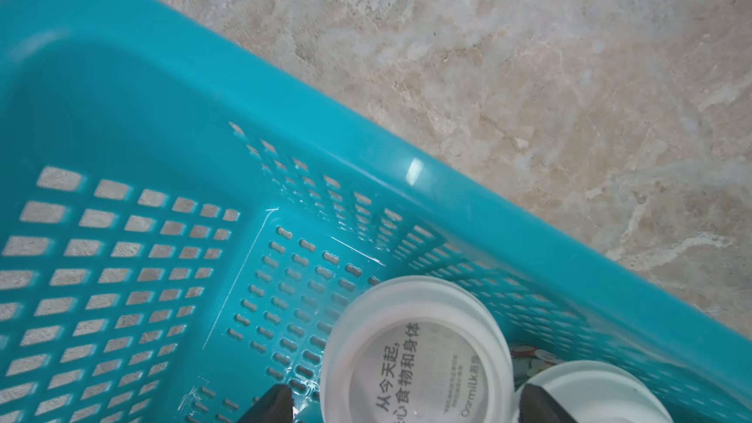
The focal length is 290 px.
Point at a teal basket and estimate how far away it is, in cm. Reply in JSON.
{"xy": [210, 205], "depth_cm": 15.1}
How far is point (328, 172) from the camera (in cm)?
8.6
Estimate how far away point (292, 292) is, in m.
0.178
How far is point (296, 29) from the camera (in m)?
0.182
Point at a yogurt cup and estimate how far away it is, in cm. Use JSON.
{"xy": [416, 379], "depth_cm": 10.1}
